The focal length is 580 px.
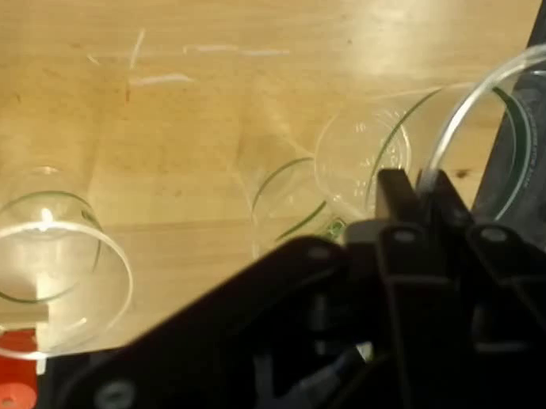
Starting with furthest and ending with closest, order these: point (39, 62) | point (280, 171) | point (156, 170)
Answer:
point (280, 171) > point (156, 170) > point (39, 62)

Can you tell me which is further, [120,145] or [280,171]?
[280,171]

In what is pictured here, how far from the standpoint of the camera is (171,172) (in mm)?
444

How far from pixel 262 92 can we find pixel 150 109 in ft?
0.269

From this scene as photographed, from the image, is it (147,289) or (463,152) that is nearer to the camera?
(147,289)

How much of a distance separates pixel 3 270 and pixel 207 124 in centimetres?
18.2

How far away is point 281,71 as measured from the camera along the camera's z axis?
432 mm

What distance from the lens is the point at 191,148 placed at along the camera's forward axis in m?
0.439

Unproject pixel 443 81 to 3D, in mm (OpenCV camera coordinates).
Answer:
(145, -105, 484)

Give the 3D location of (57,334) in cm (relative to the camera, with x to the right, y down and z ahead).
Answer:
(-17.1, 10.4, 48.2)

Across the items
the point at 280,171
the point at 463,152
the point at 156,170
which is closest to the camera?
the point at 156,170

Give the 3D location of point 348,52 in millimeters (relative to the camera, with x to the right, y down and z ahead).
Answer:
(58, -117, 441)

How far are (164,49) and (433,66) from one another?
220 mm

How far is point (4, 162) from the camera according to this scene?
40.2 cm

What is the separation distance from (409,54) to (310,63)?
8.6 cm

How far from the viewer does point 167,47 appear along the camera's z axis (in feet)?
1.302

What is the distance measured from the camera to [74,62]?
383 millimetres

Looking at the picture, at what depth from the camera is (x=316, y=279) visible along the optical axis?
0.361 feet

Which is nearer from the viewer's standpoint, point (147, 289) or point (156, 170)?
point (156, 170)

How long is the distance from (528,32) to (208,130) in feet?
0.947

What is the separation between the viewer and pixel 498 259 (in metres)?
0.113

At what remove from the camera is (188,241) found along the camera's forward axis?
480mm

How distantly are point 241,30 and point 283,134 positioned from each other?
0.090 metres
